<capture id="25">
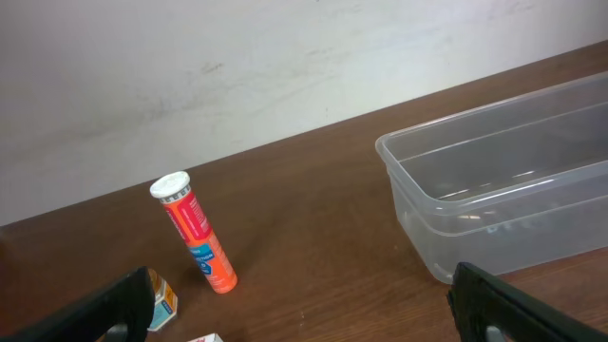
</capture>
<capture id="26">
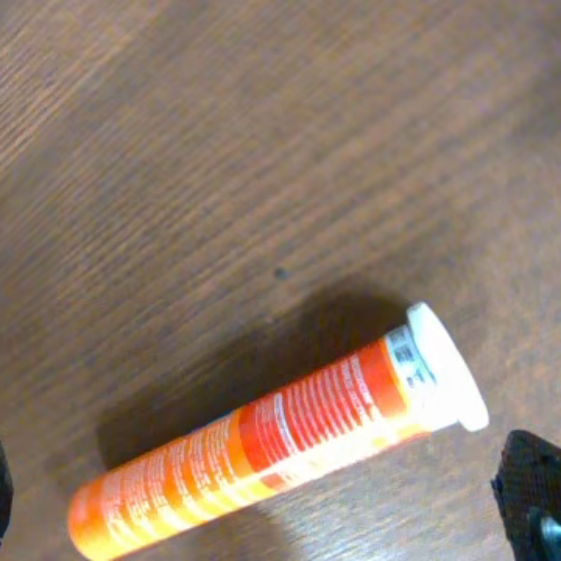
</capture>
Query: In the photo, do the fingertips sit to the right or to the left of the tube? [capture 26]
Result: left
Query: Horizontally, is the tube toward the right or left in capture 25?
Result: left
